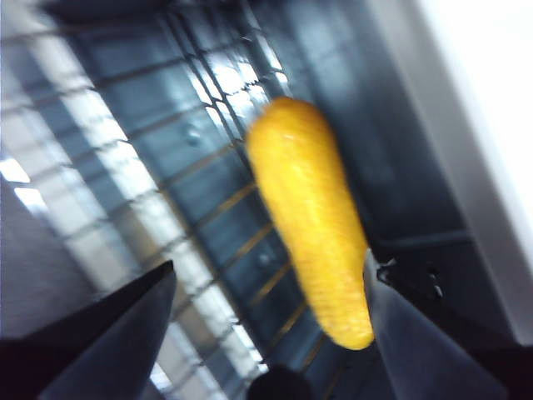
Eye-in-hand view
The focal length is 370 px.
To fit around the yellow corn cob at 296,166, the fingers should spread 1.6in.
